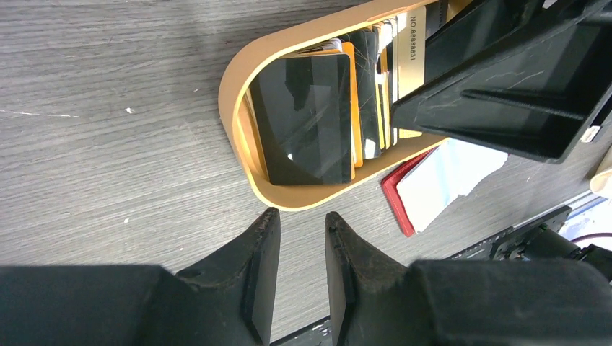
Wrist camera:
depth from camera for point (x=325, y=65)
Use cm. Just the number.
16.1
Taking 8 cm as the threshold, is point (x=326, y=68) beyond it from the camera? Reply YES or NO.
YES
distance from camera to point (x=159, y=156)? Use cm. Just the number.
18.5
Work out how far point (x=532, y=125) is from the camera's viewpoint. Use cm. Just the number.
14.7
Say whether point (x=559, y=310) sits closer to the lens than point (x=315, y=151) does. Reply YES or NO.
YES
Estimate depth: point (x=388, y=247). Use cm. Just the number.
35.7
Q: distance between point (x=388, y=247) and point (x=559, y=310)? Use cm. Just the number.
34.0
What's the length of the vector from point (x=532, y=125) to point (x=159, y=156)? Use cm. Just the number.
19.9
